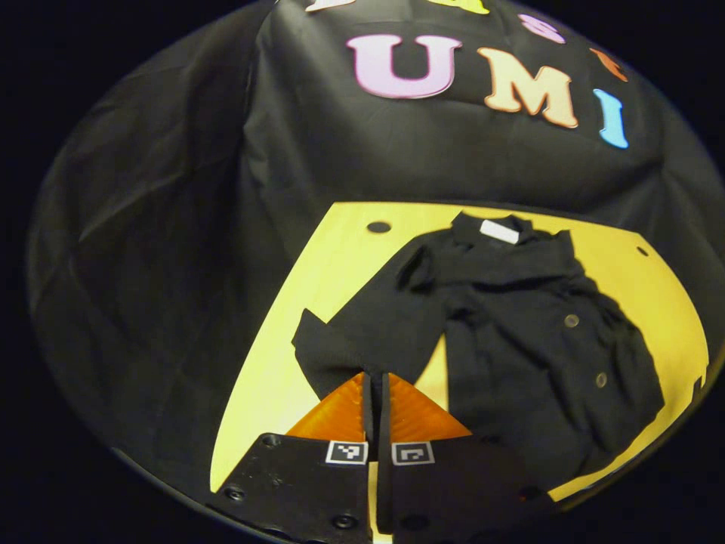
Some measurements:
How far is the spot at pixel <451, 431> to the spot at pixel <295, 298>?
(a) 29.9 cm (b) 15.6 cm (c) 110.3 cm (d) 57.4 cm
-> a
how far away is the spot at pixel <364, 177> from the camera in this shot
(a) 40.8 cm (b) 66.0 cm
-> b
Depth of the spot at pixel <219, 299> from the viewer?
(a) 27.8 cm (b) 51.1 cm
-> b
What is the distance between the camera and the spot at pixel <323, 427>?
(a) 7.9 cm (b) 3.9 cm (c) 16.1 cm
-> a
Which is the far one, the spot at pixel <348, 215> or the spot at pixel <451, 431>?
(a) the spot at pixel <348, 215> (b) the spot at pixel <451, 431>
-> a
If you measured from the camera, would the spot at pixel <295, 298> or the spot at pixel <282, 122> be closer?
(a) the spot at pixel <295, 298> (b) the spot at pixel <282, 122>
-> a
